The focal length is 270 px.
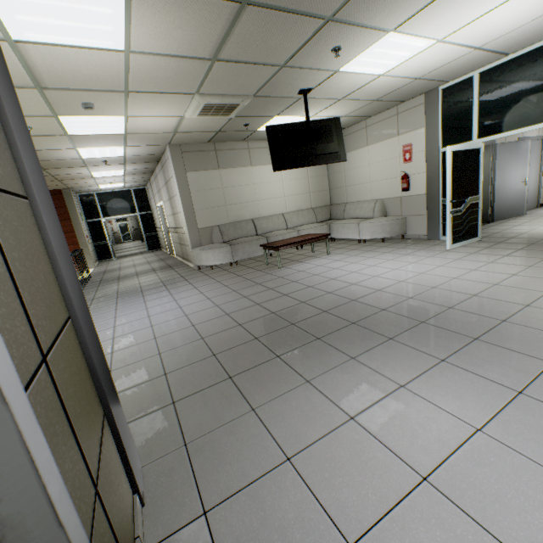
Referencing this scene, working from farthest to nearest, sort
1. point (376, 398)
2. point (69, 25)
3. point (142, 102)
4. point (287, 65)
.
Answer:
1. point (142, 102)
2. point (287, 65)
3. point (69, 25)
4. point (376, 398)

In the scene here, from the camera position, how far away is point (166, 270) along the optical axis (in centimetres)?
830

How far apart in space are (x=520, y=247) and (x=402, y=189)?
9.21 feet

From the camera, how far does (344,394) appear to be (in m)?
2.02

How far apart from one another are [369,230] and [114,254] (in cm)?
1207

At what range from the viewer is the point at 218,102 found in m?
4.59

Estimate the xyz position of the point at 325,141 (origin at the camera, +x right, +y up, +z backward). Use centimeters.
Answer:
(104, 253, -527)

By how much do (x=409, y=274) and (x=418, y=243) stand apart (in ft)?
8.22

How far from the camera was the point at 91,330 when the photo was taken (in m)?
1.35

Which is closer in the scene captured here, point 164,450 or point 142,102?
point 164,450

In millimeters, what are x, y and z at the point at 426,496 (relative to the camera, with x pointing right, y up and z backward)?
(735, -1069, -1288)

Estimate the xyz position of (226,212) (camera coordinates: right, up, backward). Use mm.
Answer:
(-1288, 1704, -7848)

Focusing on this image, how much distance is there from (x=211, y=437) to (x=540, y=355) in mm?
2548

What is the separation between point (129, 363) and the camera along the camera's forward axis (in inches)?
118

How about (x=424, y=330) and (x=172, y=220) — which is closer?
(x=424, y=330)

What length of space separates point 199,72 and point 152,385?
12.8 ft

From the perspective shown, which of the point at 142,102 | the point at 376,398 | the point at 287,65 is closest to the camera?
the point at 376,398

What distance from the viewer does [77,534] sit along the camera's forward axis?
26.0 inches

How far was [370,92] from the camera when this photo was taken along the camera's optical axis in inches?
213

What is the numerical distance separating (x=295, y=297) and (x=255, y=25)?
3338 mm

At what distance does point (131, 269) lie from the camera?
958 cm

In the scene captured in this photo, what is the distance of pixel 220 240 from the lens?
760 centimetres

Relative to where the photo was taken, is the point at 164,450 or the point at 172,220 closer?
the point at 164,450
